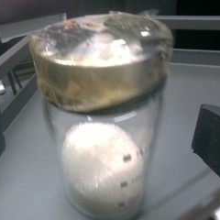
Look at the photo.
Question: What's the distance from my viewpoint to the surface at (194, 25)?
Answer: Approximately 333 millimeters.

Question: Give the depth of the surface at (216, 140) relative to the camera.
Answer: I'd estimate 91 millimeters.

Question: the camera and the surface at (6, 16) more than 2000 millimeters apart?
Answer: no

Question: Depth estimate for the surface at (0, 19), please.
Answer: Depth: 1387 millimeters.

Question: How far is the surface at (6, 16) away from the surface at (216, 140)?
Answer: Looks like 1674 millimeters.

